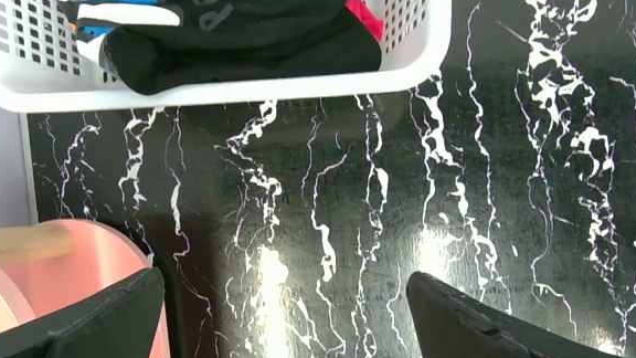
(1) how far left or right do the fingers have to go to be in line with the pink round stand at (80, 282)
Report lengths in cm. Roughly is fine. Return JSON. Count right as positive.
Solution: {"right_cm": -20}
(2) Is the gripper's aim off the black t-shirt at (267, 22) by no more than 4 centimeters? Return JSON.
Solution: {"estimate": true}
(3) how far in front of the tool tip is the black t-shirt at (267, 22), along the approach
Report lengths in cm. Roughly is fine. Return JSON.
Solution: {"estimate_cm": 23}
